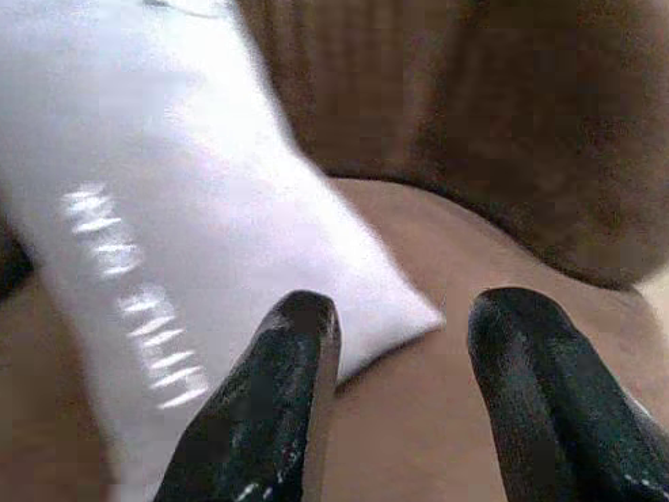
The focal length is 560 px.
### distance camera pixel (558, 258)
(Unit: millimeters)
613 mm.

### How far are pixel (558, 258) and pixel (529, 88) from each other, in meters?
0.188 m.

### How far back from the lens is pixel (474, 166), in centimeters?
65.0 cm.

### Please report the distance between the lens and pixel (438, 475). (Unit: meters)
0.410 m.

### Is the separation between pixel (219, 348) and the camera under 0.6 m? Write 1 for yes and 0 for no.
1

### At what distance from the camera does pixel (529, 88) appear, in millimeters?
578 mm.

